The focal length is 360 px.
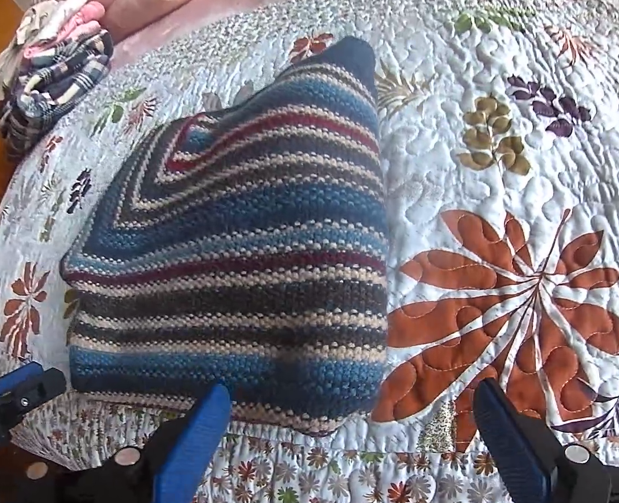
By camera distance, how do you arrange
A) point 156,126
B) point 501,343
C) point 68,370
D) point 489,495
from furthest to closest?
point 156,126
point 68,370
point 501,343
point 489,495

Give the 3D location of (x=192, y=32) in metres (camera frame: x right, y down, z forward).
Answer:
(-0.244, -0.438, 0.583)

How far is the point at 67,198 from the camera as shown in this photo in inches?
17.68

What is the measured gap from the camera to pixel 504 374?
165 millimetres

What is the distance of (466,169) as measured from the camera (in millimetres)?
236

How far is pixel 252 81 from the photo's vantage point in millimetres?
383

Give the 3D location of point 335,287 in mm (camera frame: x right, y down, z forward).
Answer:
(12, 17, 167)

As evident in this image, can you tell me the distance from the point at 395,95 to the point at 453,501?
316mm

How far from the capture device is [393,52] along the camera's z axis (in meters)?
0.331

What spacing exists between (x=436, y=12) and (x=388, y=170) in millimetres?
279

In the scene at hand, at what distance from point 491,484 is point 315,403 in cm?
10.5

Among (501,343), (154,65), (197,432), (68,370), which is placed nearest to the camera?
(197,432)

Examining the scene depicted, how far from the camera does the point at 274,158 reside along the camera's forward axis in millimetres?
202

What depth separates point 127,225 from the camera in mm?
244

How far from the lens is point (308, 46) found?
0.385 meters

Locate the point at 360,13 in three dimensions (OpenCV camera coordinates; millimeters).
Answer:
(58, -328, 404)

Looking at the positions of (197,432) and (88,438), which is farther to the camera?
(88,438)

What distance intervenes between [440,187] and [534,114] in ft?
0.386

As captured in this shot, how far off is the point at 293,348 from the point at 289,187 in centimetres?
8.5

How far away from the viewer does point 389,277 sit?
0.714 ft

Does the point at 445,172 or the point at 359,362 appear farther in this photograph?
the point at 445,172

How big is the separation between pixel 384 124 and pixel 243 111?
11.6 cm

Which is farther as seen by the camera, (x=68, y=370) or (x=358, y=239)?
(x=68, y=370)
